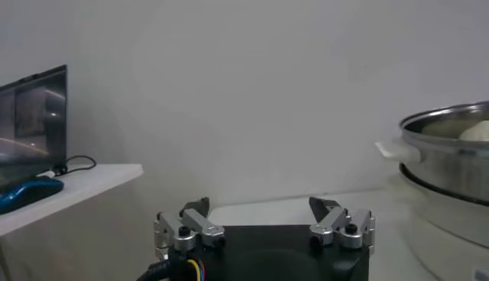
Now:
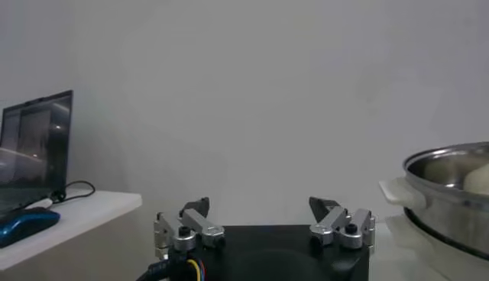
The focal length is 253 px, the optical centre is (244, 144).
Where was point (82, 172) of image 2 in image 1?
[82, 148]
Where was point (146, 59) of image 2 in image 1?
[140, 31]
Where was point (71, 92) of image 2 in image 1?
[65, 66]
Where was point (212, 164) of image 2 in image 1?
[211, 137]
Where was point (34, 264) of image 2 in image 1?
[41, 241]
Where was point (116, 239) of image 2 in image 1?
[119, 214]
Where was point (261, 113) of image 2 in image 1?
[259, 84]
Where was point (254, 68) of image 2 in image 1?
[251, 37]
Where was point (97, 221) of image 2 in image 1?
[100, 188]
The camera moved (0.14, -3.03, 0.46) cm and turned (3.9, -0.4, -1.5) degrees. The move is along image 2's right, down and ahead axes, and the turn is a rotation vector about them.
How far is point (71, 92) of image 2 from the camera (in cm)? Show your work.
In image 1: (65, 66)
Lens distortion: small
Corrected for the turn = (65, 66) rotated by (-3.9, 0.4, 1.5) degrees = (73, 80)
Shift in y = 80 - 92 = -12 px
Pixels from centre = 80 - 144 = -64 px
Depth = (focal length * move down - pixels from centre * move ahead) / shift = (253 * (-3.03) - (-64) * 0.46) / (-12) = (-766.59 - (-29.44)) / (-12) = -737.15 / (-12) = 61.4 cm
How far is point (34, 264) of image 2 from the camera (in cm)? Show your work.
In image 1: (41, 241)
Lens distortion: small
Corrected for the turn = (41, 241) rotated by (-3.9, 0.4, 1.5) degrees = (35, 255)
Shift in y = 255 - 264 = -9 px, too small to triangulate
Estimated depth ~ 87.7 cm
